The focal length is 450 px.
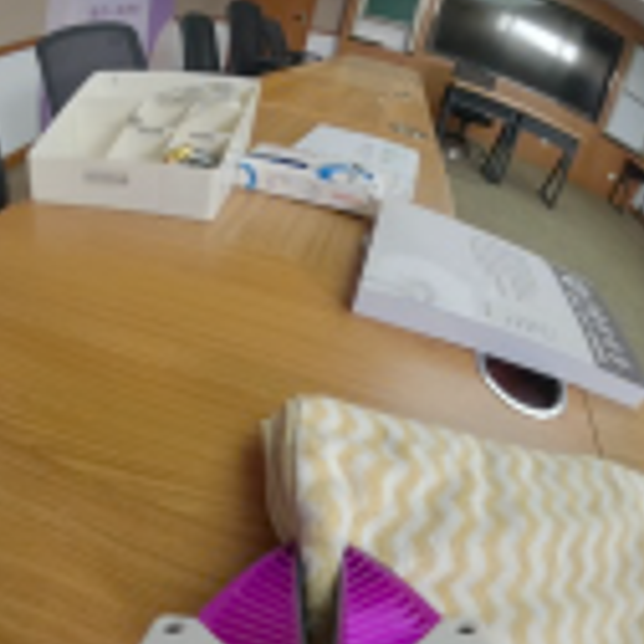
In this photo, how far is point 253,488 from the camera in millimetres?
213

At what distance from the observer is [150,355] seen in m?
0.269

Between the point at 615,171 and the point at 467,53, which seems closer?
the point at 467,53

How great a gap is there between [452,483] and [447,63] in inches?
214.80

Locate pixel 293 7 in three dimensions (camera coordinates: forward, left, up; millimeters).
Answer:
(4395, 332, 3852)

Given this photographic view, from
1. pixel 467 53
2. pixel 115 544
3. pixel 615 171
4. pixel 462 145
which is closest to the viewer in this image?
pixel 115 544

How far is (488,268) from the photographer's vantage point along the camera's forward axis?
1.335 ft

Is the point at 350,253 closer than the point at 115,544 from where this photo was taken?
No

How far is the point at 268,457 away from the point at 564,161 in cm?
400.4

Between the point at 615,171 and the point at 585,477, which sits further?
the point at 615,171

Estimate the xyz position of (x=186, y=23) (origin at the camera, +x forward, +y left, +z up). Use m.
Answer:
(1.344, 0.500, 1.152)

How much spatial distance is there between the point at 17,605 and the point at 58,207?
38.4 centimetres

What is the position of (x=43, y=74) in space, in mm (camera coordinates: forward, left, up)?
(843, 710, 674)

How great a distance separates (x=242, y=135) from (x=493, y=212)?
2.817 meters

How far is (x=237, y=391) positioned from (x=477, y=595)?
175 mm

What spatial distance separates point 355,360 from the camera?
0.305 m

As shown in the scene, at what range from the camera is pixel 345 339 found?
1.048 ft

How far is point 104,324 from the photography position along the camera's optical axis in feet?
0.921

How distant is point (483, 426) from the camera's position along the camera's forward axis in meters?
0.281

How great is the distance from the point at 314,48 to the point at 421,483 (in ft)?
18.518

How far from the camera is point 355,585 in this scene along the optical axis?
11.2 cm

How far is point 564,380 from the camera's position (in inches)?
13.29

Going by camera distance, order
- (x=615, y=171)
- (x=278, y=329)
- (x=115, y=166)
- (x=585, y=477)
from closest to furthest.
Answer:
(x=585, y=477) → (x=278, y=329) → (x=115, y=166) → (x=615, y=171)
